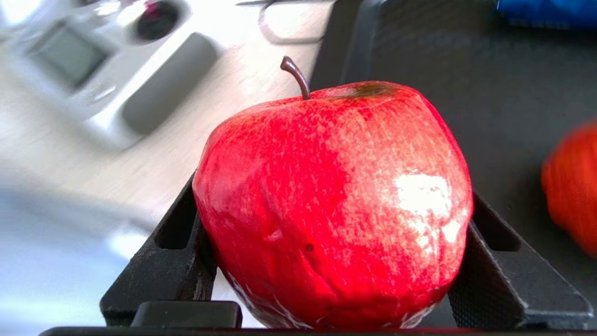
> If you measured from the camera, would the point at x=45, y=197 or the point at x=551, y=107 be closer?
The point at x=551, y=107.
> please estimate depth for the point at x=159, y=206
About 25.0 cm.
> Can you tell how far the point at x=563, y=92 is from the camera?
About 23.5 cm.
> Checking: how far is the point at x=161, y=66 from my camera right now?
About 25.3 cm.
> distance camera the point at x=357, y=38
About 25.8 cm.
